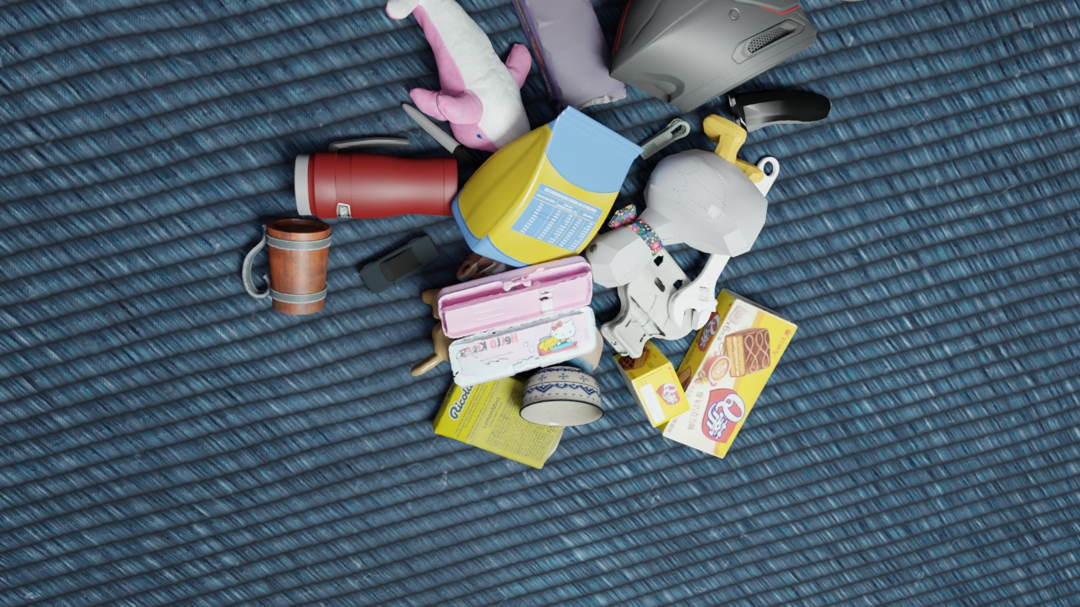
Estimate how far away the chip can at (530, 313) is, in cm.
107.4
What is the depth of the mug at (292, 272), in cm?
101.7
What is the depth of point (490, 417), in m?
1.109
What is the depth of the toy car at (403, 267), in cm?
105.1
